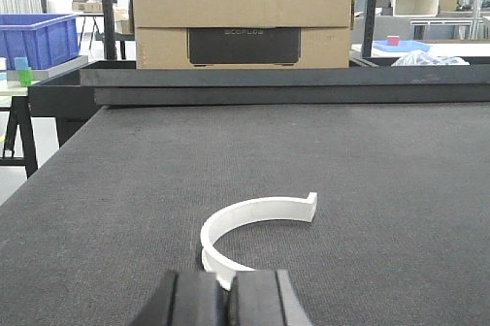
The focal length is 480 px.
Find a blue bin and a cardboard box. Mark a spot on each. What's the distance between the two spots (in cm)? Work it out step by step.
Blue bin: at (41, 37), depth ≈ 165.4 cm
Cardboard box: at (210, 15), depth ≈ 101.9 cm
Gap across the image ≈ 59.9 cm
Depth gap = 165.4 - 101.9 = 63.5 cm
Straight-line distance = sqrt(gap across the image^2 + depth gap^2) = sqrt(59.9^2 + 63.5^2) = 87.3 cm
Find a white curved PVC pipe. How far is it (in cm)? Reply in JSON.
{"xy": [265, 209], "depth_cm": 51.4}
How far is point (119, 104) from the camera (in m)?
1.052
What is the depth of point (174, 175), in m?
0.658
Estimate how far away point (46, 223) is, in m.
0.522
